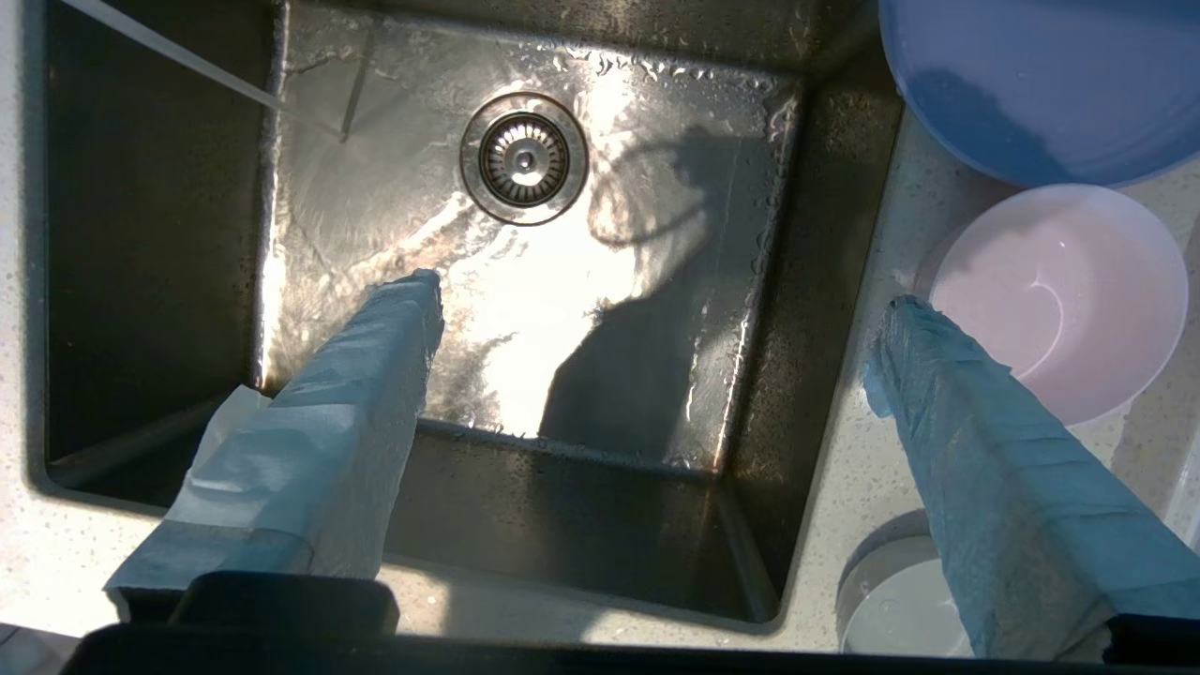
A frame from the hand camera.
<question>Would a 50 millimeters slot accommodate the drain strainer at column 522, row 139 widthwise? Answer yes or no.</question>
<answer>No</answer>
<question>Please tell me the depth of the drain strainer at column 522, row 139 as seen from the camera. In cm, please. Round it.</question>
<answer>It's about 56 centimeters away.</answer>
